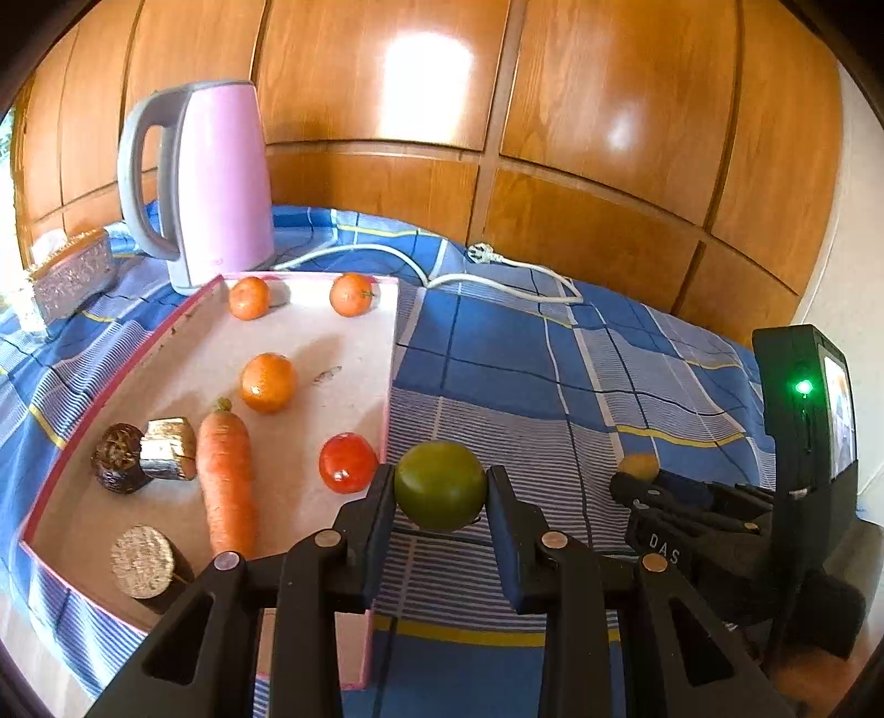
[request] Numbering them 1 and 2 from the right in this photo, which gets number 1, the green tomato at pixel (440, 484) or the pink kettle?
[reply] the green tomato
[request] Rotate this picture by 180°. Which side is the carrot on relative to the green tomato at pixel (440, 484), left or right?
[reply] right
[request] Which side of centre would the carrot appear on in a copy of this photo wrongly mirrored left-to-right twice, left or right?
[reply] left
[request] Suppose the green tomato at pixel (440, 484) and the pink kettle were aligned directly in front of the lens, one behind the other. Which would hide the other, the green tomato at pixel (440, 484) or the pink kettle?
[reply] the green tomato
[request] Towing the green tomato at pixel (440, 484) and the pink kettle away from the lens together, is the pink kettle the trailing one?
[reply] no
